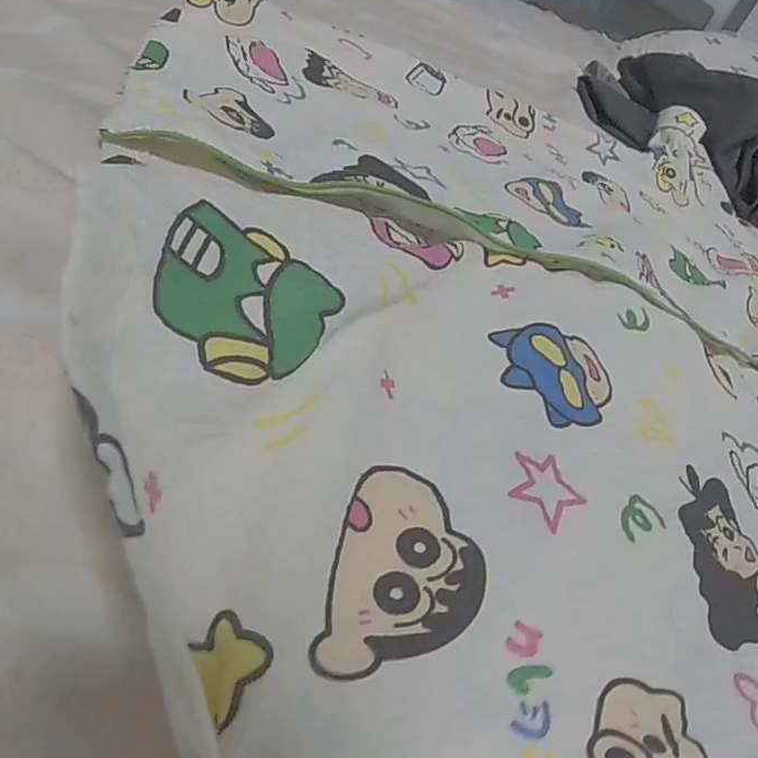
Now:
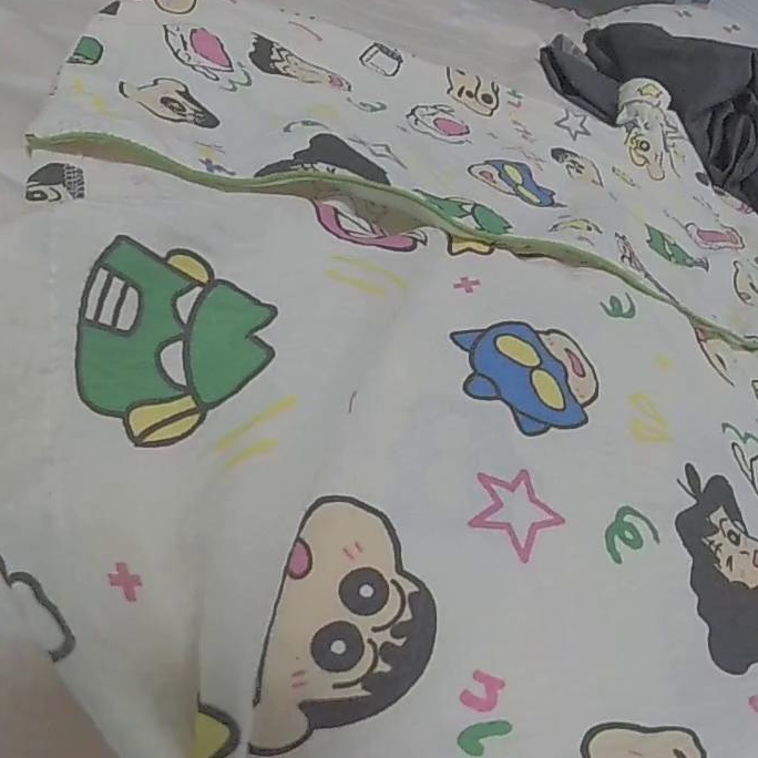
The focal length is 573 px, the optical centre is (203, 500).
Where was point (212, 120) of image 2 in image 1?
[268, 130]
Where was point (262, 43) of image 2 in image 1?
[314, 60]
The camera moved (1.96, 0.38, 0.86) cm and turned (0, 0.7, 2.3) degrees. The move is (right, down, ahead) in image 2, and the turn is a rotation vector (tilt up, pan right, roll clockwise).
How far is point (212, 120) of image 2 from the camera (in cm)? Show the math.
Same point in image 1: (268, 130)
Lens distortion: too large to triangulate
Estimated depth ≈ 21.4 cm
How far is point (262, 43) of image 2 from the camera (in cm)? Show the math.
Same point in image 1: (314, 60)
Lens distortion: too large to triangulate
Estimated depth ≈ 27.4 cm
